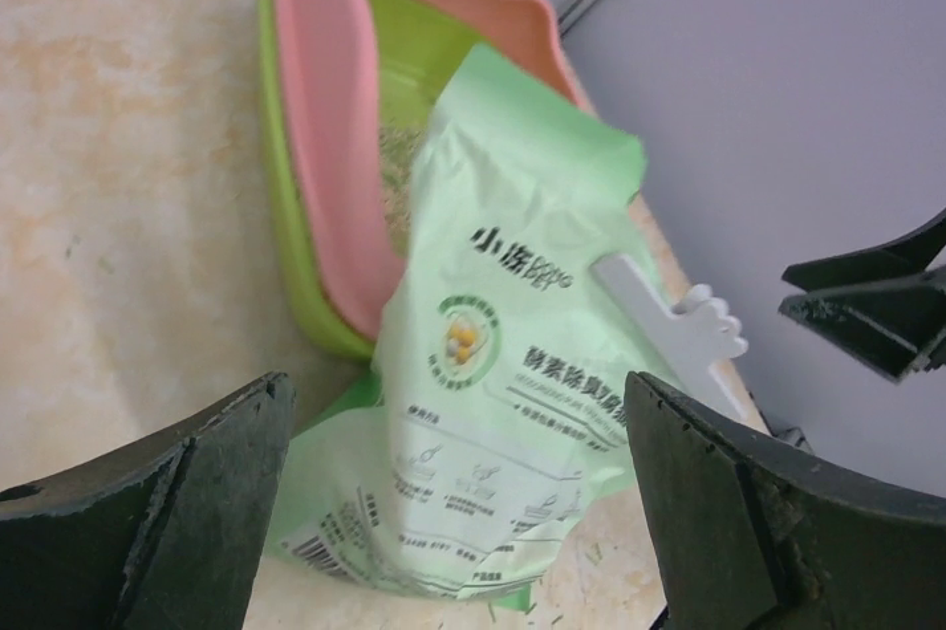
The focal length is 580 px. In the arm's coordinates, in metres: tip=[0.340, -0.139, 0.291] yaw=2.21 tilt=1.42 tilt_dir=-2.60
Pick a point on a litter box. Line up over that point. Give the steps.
Litter box: pixel (372, 49)
Where the gripper would land: (221, 533)
Offset right in the image: about 0.004 m
Offset up in the image: about 0.276 m
Image right, in the arm's axes = (cos(yaw), sin(yaw)) = (cos(2.21), sin(2.21)) = (-0.597, 0.803)
Image up, in the arm's axes = (-sin(yaw), cos(yaw)) = (-0.803, -0.597)
Move = offset right * image right + offset up * image up = 0.004 * (-0.597, 0.803) + 0.276 * (-0.803, -0.597) = (-0.224, -0.162) m
Target = tip + move = (0.340, -0.139) + (-0.224, -0.162) = (0.116, -0.301) m
Length of the move = sqrt((-0.224)^2 + (-0.162)^2) = 0.276 m
Lined up before the move (within 0.02 m)? 0.276 >= 0.02, so no
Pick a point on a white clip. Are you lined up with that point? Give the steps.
White clip: pixel (693, 330)
Where the gripper would land: (221, 533)
Offset right in the image: about 0.190 m
Offset up in the image: about 0.095 m
Image right, in the arm's axes = (cos(yaw), sin(yaw)) = (cos(2.21), sin(2.21)) = (-0.597, 0.803)
Image up, in the arm's axes = (-sin(yaw), cos(yaw)) = (-0.803, -0.597)
Move = offset right * image right + offset up * image up = 0.190 * (-0.597, 0.803) + 0.095 * (-0.803, -0.597) = (-0.190, 0.096) m
Target = tip + move = (0.340, -0.139) + (-0.190, 0.096) = (0.150, -0.043) m
Length of the move = sqrt((-0.190)^2 + 0.096^2) = 0.213 m
Lined up (within 0.02 m)? 0.213 >= 0.02, so no
